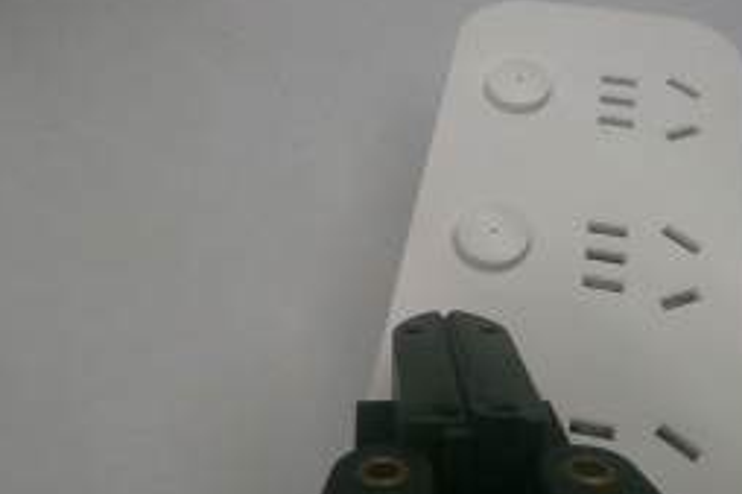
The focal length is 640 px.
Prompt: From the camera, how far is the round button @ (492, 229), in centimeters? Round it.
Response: ~12 centimeters

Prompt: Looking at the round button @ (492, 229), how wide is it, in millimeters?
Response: ~14 millimeters

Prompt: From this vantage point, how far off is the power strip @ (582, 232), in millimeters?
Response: ~125 millimeters

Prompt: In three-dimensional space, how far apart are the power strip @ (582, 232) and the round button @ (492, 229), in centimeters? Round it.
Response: ~2 centimeters

